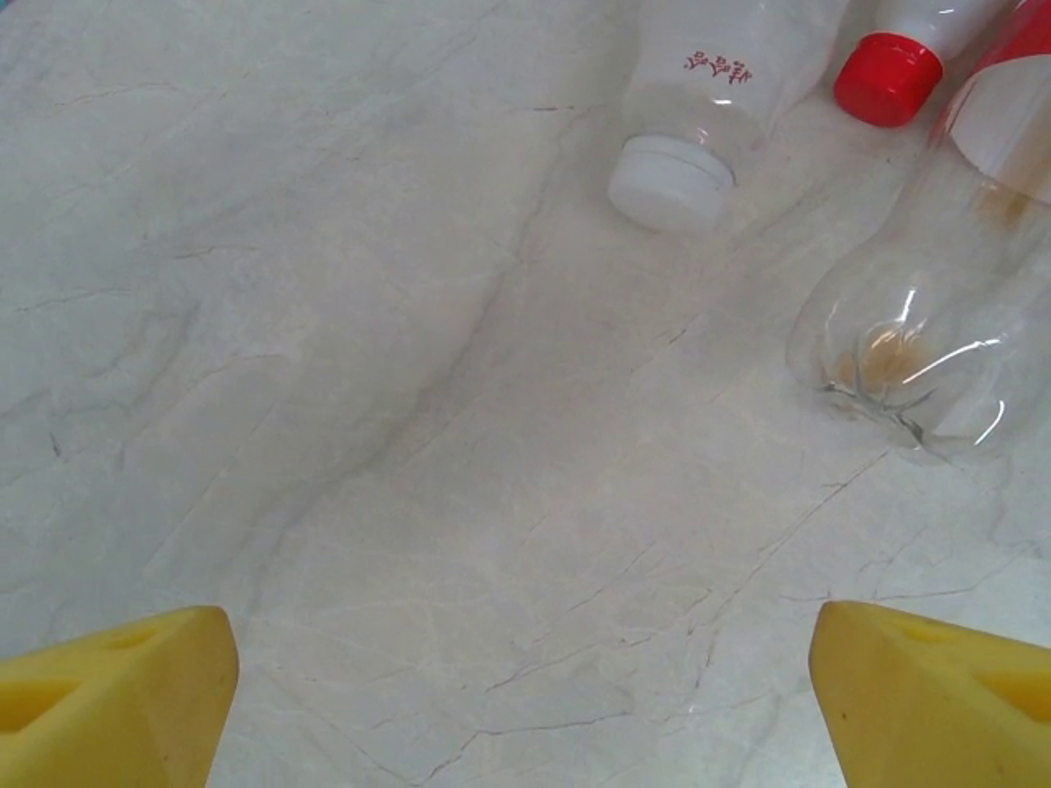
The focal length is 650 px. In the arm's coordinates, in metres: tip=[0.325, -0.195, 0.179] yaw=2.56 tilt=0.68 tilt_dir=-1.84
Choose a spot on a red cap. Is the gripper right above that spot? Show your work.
Red cap: at (884, 74)
Spot straight below the gripper: (621, 561)
Offset right in the picture ≈ 0.098 m
Offset up in the picture ≈ 0.162 m
Picture right, in the arm's axes = (cos(yaw), sin(yaw)) = (cos(2.56), sin(2.56)) = (-0.836, 0.549)
Picture up, in the arm's axes = (-sin(yaw), cos(yaw)) = (-0.549, -0.836)
Move = offset right · picture right + offset up · picture up = 0.098 · (-0.836, 0.549) + 0.162 · (-0.549, -0.836) = (-0.171, -0.082) m
Goal = tip + move = (0.325, -0.195) + (-0.171, -0.082) = (0.154, -0.277) m
Distance to move = √((-0.171)² + (-0.082)²) = 0.190 m
Lined up (within 0.02 m)? 0.190 ≥ 0.02, so no
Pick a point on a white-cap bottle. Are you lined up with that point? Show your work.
White-cap bottle: at (698, 91)
Spot straight below the gripper: (621, 561)
Offset right in the picture ≈ 0.036 m
Offset up in the picture ≈ 0.147 m
Picture right, in the arm's axes = (cos(yaw), sin(yaw)) = (cos(2.56), sin(2.56)) = (-0.836, 0.549)
Picture up, in the arm's axes = (-sin(yaw), cos(yaw)) = (-0.549, -0.836)
Move = offset right · picture right + offset up · picture up = 0.036 · (-0.836, 0.549) + 0.147 · (-0.549, -0.836) = (-0.111, -0.103) m
Goal = tip + move = (0.325, -0.195) + (-0.111, -0.103) = (0.214, -0.298) m
Distance to move = √((-0.111)² + (-0.103)²) = 0.151 m
Lined up (within 0.02 m)? 0.151 ≥ 0.02, so no
